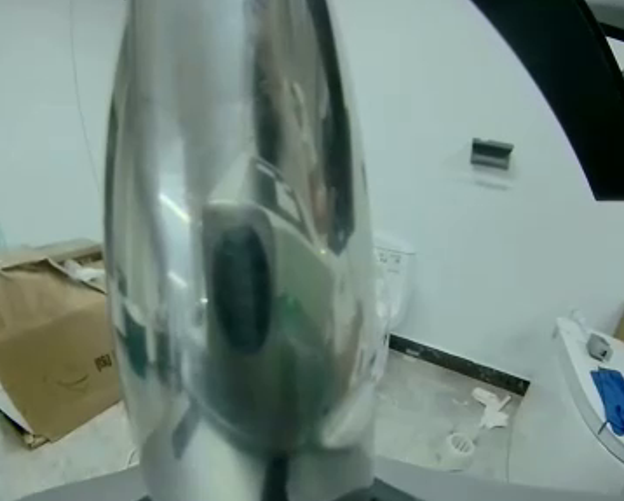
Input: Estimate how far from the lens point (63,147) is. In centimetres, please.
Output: 126.9 centimetres
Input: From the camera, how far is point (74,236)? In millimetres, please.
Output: 1376 millimetres
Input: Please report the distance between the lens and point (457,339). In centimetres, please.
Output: 123.4 centimetres
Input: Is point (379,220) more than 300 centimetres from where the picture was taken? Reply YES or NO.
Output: NO
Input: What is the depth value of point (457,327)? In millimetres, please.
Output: 1228 millimetres
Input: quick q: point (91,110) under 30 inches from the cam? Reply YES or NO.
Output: NO
